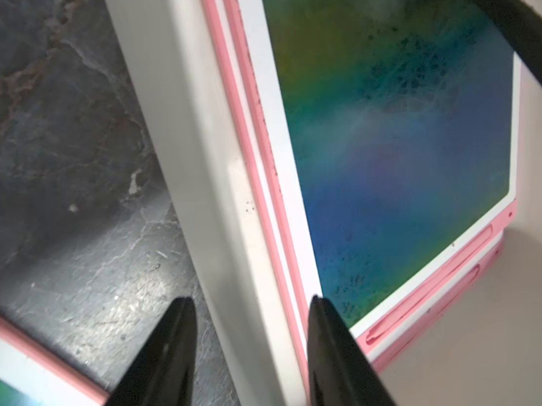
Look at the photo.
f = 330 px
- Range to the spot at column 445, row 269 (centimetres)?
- 21.4 cm.
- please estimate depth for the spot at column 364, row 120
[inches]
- 5.5 in.
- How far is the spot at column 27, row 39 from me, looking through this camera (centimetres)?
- 8.6 cm.
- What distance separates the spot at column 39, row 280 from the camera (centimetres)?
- 10.1 cm.
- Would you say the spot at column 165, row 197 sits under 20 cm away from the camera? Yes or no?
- Yes.
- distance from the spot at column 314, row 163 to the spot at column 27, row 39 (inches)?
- 4.0 in.
